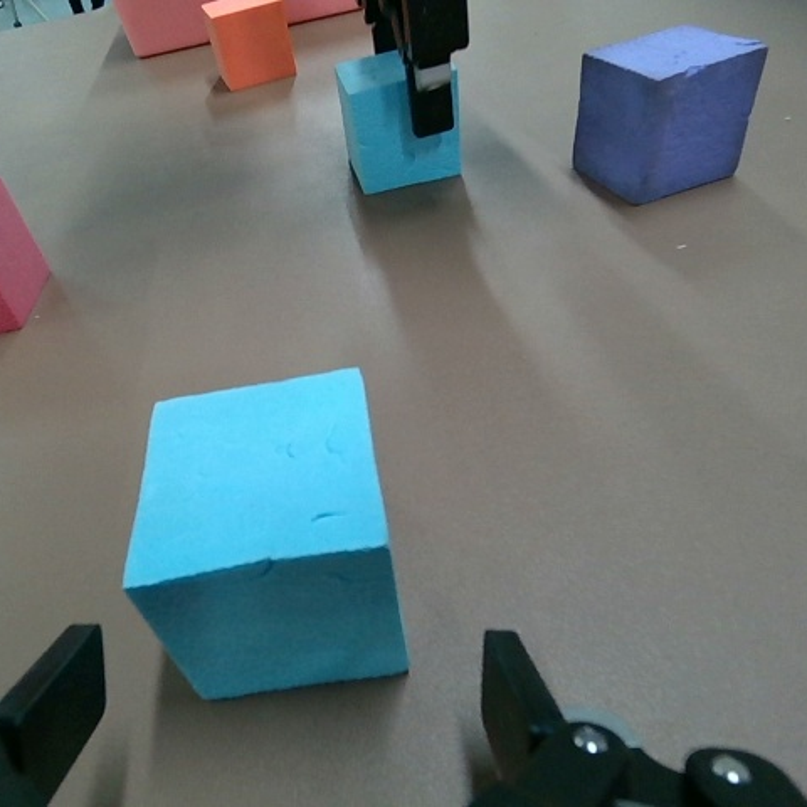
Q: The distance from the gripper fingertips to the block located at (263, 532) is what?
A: Approximately 3.7 centimeters
